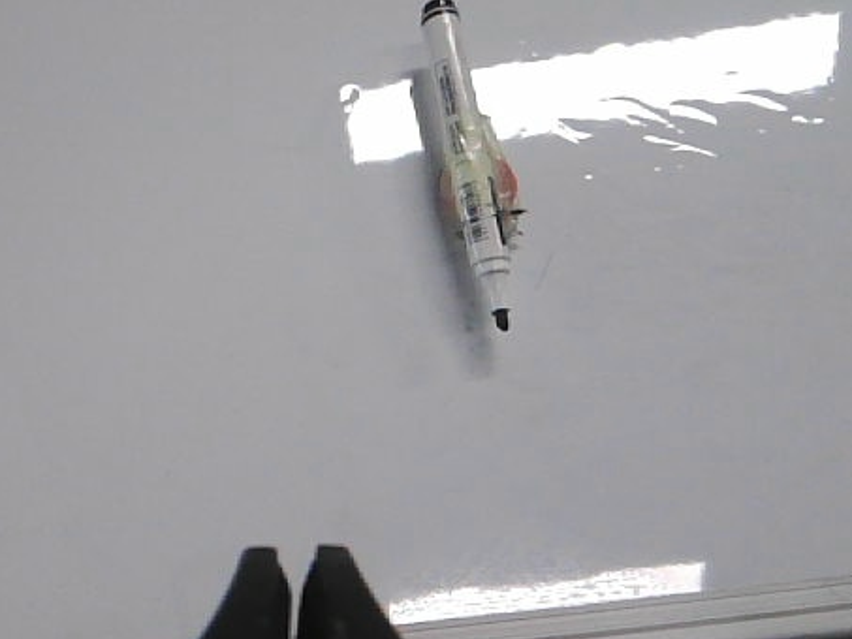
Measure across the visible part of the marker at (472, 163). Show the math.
Actual size ≈ 2.4 cm
Opposite edges: (440, 174), (503, 153)
Size in pixels = √((503 - 440)² + (174 - 153)²) = 66 px
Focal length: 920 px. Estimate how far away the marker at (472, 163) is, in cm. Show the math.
Distance = focal length × actual size / size in pixels = 920 × 2.4 / 66 = 33.5 cm
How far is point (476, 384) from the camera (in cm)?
34.1
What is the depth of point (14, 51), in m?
0.393
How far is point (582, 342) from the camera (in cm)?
34.6
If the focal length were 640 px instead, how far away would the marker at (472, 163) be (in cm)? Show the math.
Distance = focal length × actual size / size in pixels = 640 × 2.4 / 66 = 23.3 cm
